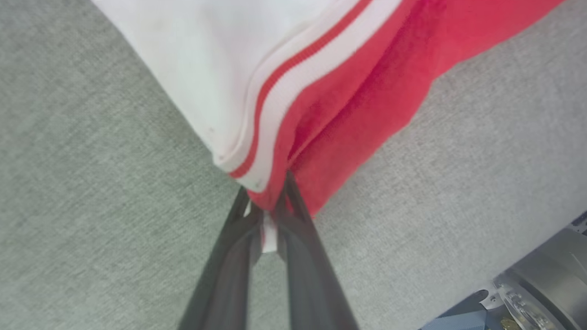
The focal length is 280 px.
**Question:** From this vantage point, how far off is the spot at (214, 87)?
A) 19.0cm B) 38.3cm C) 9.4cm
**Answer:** C

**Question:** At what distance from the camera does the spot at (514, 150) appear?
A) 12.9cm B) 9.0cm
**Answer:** A

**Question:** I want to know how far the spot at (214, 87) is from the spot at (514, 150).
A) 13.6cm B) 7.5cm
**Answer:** A

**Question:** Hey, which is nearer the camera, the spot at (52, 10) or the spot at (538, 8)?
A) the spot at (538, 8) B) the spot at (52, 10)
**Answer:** B

